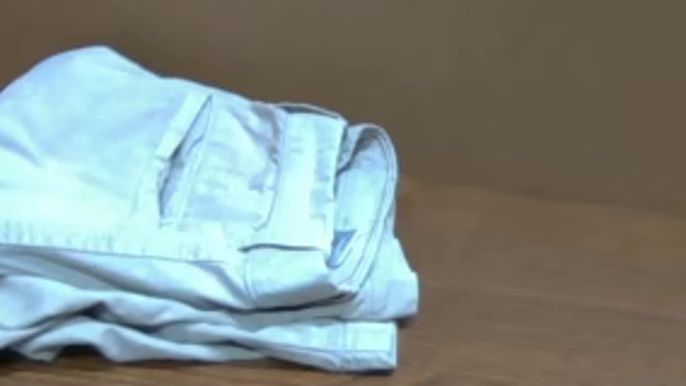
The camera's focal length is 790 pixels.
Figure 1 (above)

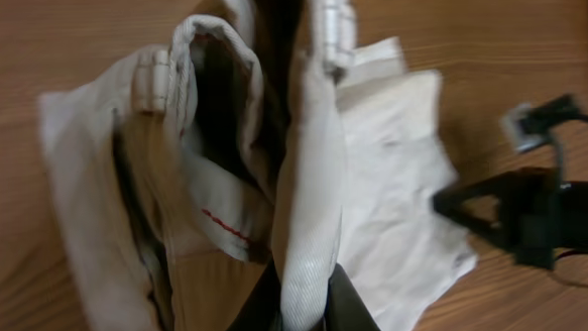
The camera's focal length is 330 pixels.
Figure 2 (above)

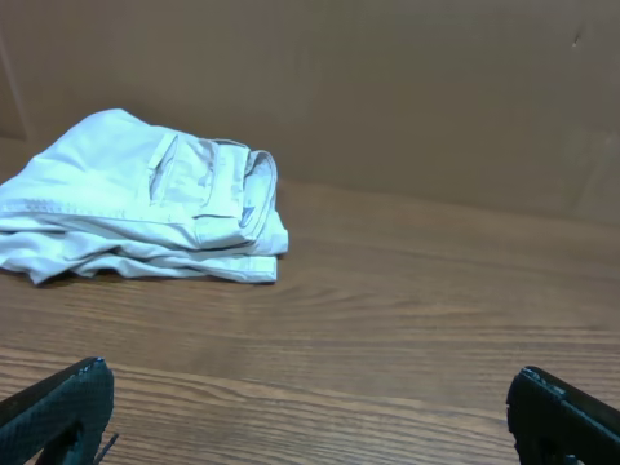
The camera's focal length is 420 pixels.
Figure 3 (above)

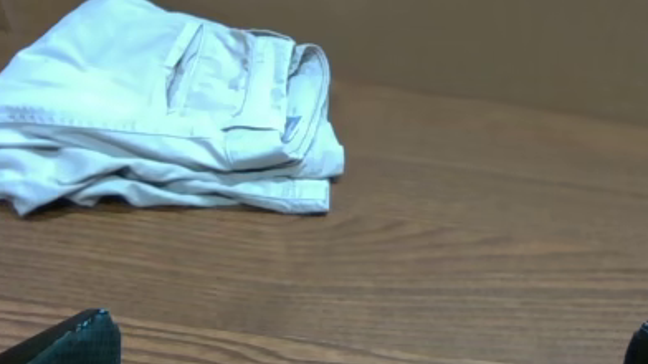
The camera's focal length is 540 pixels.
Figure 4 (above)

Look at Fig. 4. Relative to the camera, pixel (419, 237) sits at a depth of 15.3 in.
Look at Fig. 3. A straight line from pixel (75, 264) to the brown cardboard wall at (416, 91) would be 17.1 in long.
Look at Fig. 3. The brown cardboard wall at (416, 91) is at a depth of 21.2 in.
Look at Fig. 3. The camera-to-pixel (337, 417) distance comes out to 11.0 in.
